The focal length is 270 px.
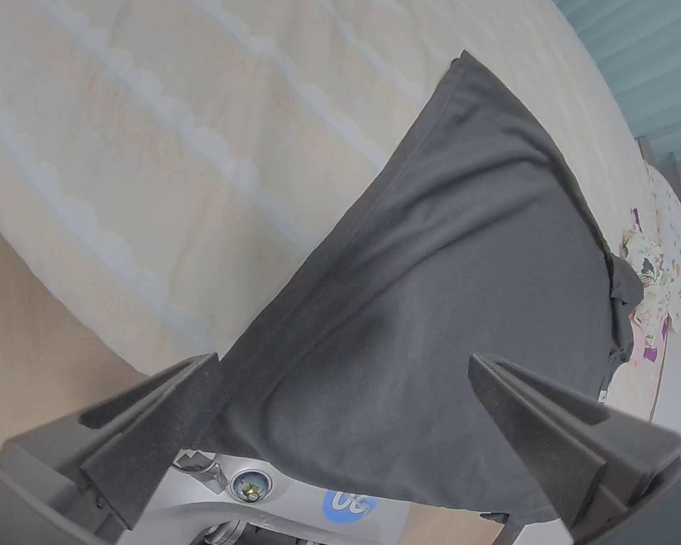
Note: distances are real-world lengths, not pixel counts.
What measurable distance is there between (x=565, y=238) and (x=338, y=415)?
31.8 centimetres

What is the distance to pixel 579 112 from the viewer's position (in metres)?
0.370

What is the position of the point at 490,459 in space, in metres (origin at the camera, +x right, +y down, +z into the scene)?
(0.136, 0.179, 0.213)

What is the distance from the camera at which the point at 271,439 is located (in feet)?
0.479

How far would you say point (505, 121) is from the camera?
221 millimetres

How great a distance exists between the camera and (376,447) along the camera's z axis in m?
0.167

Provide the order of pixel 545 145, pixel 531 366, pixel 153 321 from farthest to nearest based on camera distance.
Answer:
pixel 545 145 → pixel 531 366 → pixel 153 321

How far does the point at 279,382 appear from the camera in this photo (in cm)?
14.3

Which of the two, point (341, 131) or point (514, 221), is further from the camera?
point (514, 221)

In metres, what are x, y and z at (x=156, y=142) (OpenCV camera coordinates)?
(-0.099, -0.066, 0.118)

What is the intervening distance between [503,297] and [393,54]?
8.93 inches

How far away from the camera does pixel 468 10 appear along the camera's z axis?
236 millimetres

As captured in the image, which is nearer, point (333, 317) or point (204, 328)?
point (204, 328)

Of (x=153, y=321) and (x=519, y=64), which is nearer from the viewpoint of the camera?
(x=153, y=321)

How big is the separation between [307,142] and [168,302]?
0.119 m

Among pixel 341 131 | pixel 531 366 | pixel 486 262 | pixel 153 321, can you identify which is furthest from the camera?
pixel 531 366

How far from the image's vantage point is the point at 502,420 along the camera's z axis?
0.072 metres

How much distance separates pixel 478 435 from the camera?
20.2 cm

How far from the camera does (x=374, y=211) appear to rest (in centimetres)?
16.3

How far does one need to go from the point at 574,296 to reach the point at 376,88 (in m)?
0.334

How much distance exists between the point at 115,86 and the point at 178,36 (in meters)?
0.052

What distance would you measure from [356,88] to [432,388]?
0.717 feet

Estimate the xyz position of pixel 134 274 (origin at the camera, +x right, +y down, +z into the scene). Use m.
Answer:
(-0.103, 0.004, 0.118)
